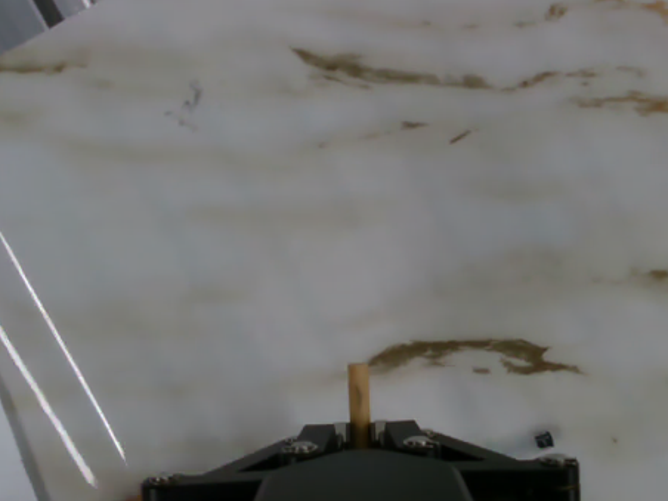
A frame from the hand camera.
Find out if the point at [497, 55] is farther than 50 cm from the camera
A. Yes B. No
B
